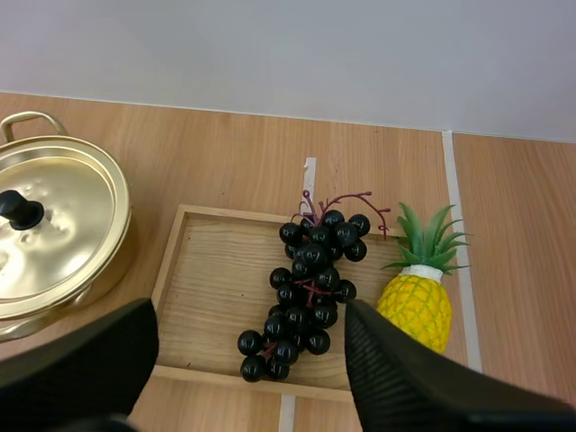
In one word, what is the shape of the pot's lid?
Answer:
Round
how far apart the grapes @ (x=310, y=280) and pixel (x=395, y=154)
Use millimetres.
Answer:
203 millimeters
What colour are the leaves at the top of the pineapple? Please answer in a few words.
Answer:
The leaves are green.
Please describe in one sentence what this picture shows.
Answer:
The picture shows a wooden surface holding a lidded metal pot, a shallow wooden tray with artificial dark grapes, and a toy pineapple, with the dark fingers of a gripper visible in the foreground.
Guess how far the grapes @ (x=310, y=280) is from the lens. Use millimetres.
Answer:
303 millimeters
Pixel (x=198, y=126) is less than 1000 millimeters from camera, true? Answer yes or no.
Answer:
yes
